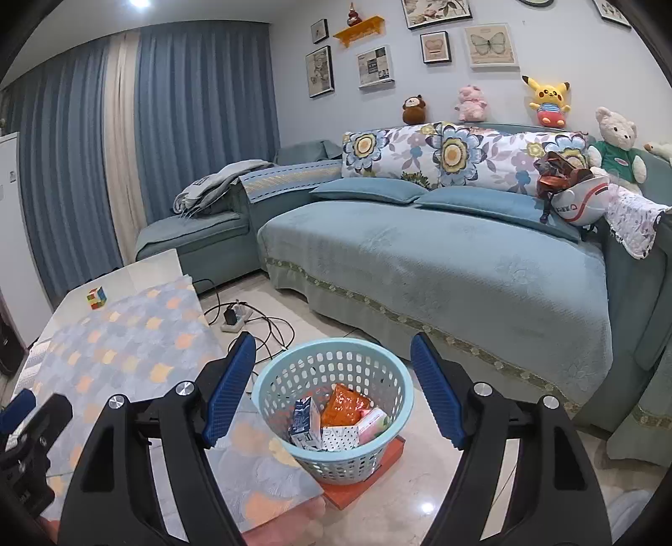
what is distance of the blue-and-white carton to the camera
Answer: I'd estimate 16.6in.
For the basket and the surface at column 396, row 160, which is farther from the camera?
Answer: The surface at column 396, row 160 is deeper.
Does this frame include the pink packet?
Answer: Yes.
